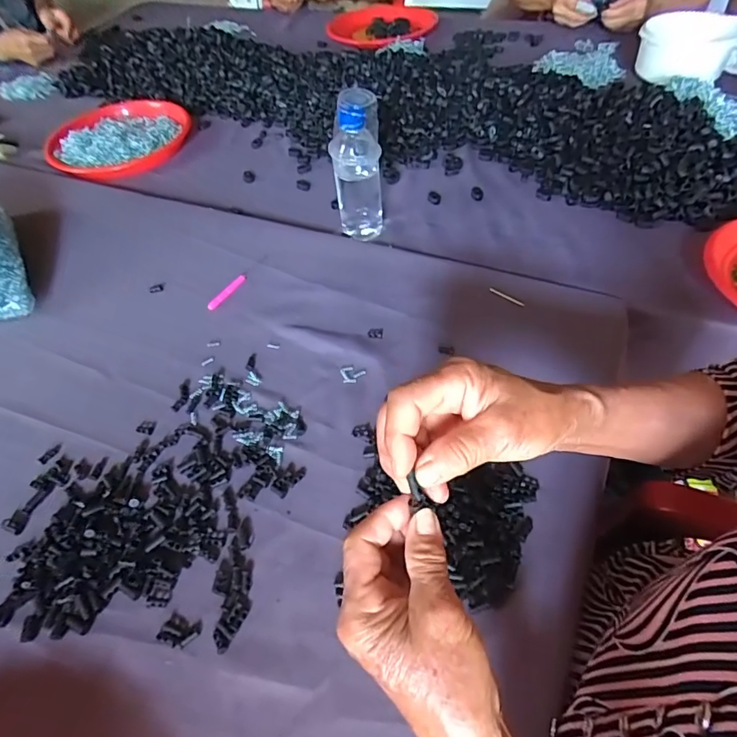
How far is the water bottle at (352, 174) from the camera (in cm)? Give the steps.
Edges: (353, 87), (358, 240)
Actual size ≈ 20.0 cm
Size in pixels = √((358 − 353)² + (240 − 87)²) = 153 px
Focal length ≈ 470 px
Distance = focal length × actual size ÷ size in pixels = 470 × 20.0 ÷ 153 = 61.4 cm
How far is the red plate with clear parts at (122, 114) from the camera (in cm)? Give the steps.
Edges: (44, 159), (192, 121)
Actual size ≈ 27.4 cm
Size in pixels = √((192 − 44)² + (159 − 121)²) = 153 px
Distance = focal length × actual size ÷ size in pixels = 470 × 27.4 ÷ 153 = 84.2 cm
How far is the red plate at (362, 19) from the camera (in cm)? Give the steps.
Edges: (329, 38), (435, 12)
Actual size ≈ 26.3 cm
Size in pixels = √((435 − 329)² + (38 − 12)²) = 109 px
Distance = focal length × actual size ÷ size in pixels = 470 × 26.3 ÷ 109 = 113.4 cm
